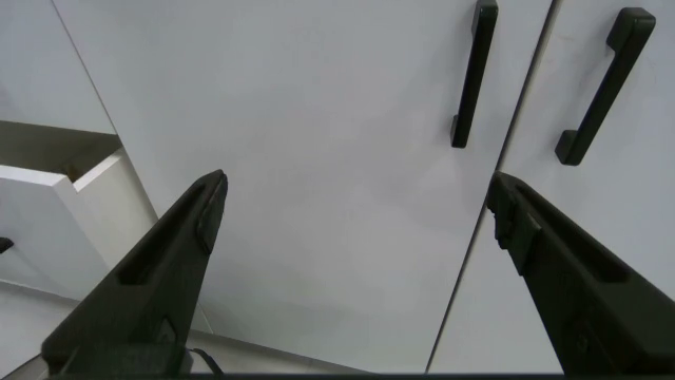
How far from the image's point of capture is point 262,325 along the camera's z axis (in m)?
0.572

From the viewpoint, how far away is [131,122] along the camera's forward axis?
14.67 inches

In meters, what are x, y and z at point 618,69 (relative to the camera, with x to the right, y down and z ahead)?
(0.168, -0.071, 0.202)

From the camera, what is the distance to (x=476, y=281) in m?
0.372

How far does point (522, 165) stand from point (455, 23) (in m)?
0.124

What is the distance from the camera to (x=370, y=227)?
36.7 centimetres

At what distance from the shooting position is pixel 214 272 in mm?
510

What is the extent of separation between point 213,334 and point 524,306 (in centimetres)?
52.9

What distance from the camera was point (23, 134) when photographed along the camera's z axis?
0.438 meters

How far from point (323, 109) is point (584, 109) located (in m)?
0.196

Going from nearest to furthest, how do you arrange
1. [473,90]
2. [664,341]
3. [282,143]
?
[664,341] < [473,90] < [282,143]

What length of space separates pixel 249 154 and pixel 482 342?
1.213ft

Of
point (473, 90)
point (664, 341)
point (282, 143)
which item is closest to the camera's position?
point (664, 341)

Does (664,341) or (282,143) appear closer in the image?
(664,341)

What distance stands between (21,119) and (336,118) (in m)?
0.401

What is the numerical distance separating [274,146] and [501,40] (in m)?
0.214

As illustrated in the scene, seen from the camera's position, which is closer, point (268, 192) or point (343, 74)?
point (343, 74)

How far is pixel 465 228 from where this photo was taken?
1.088 ft

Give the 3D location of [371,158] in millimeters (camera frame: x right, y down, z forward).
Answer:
(34, -28, 318)

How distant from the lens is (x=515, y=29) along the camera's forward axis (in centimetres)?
21.9

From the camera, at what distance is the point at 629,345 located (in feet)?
0.203

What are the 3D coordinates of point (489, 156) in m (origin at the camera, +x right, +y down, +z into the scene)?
(0.126, -0.027, 0.279)

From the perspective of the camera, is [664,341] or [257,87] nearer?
[664,341]
